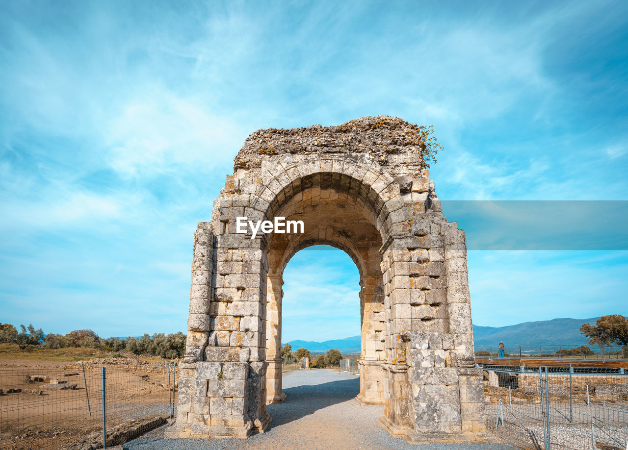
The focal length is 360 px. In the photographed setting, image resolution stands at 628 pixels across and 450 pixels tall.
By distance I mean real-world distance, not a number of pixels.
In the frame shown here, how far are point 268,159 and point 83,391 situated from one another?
390 inches

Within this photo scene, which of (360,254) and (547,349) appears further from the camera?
(547,349)

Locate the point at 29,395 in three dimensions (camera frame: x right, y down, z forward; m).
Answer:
(-7.87, 4.74, 9.86)

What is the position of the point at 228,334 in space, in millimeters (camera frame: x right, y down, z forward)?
(-1640, 2103, 6859)

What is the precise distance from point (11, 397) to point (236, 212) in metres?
8.35

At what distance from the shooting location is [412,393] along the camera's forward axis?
6312mm

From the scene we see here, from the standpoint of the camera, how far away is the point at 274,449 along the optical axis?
229 inches

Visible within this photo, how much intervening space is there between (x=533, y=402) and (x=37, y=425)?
41.1 feet

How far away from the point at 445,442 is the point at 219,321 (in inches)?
178

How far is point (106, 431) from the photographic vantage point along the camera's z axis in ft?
20.2

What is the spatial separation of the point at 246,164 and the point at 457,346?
18.8 feet

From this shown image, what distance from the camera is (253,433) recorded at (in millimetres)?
6582

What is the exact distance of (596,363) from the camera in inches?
548

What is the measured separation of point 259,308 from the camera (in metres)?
7.00

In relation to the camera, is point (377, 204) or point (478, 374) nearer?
point (478, 374)

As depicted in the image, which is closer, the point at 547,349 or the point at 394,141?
the point at 394,141

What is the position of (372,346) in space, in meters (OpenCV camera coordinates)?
(1.82, 3.79, 11.12)

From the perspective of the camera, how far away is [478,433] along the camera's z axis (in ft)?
20.3

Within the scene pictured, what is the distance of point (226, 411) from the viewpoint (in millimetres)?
6332

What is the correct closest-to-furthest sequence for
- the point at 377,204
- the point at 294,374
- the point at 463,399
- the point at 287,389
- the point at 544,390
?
the point at 463,399
the point at 377,204
the point at 544,390
the point at 287,389
the point at 294,374

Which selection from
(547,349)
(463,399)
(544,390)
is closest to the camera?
(463,399)

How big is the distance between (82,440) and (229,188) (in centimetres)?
514

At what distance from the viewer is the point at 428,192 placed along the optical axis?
759 cm
